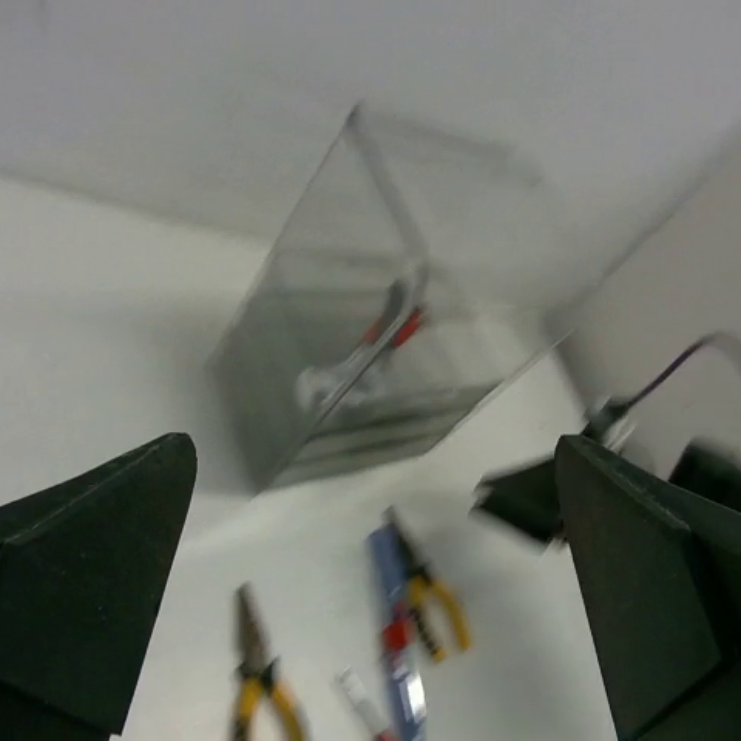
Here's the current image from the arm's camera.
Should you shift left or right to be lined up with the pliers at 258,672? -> Left
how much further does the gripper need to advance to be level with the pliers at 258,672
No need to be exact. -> Approximately 4 cm
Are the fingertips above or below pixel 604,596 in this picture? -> Above
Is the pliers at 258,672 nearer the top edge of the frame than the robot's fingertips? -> No
